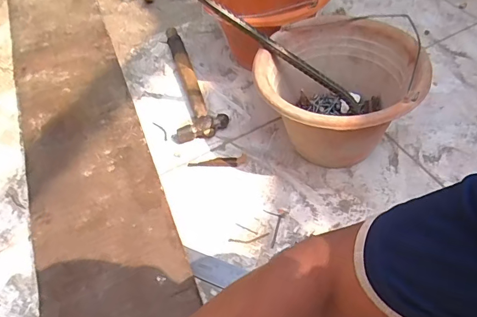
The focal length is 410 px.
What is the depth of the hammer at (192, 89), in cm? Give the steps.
Opposite edges: (174, 28), (180, 143)
Real size across the view ≈ 23.9 cm
Size in pixels = √((180 - 174)² + (143 - 28)²) = 115 px
Depth = focal length × real size / size in pixels = 410 × 23.9 / 115 = 85.2 cm
